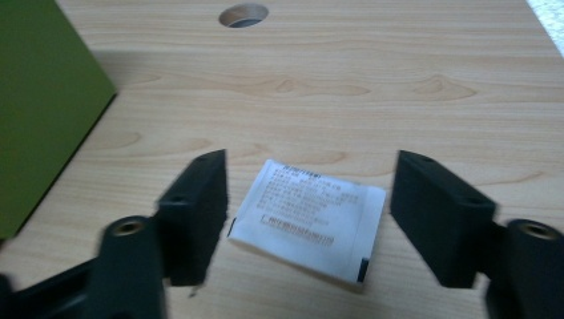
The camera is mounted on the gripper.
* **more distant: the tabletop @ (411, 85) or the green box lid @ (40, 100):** the tabletop
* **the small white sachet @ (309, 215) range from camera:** 5.5 inches
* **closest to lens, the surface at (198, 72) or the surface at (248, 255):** the surface at (248, 255)
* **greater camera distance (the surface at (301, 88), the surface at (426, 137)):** the surface at (301, 88)
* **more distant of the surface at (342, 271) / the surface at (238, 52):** the surface at (238, 52)
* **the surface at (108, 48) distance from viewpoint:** 10.7 inches
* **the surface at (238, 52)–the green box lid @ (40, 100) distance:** 5.5 inches
